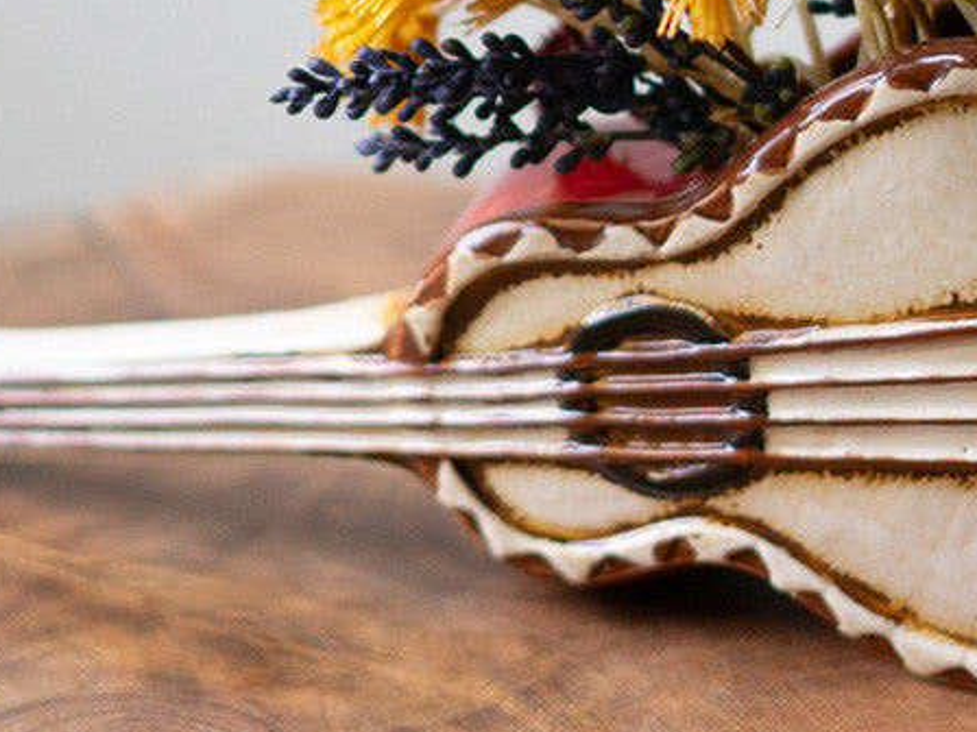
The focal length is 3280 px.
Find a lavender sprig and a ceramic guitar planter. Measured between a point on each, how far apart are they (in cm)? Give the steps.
Lavender sprig: at (509, 103), depth ≈ 50.2 cm
Ceramic guitar planter: at (755, 364), depth ≈ 50.0 cm
Offset across the image ≈ 5.5 cm
Depth offset = 50.2 − 50.0 = 0.2 cm
Total distance = √(offset across the image² + depth offset²) = √(5.5² + 0.2²) = 5.5 cm
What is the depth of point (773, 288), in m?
0.50
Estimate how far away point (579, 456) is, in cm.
51.1
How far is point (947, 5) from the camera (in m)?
0.50
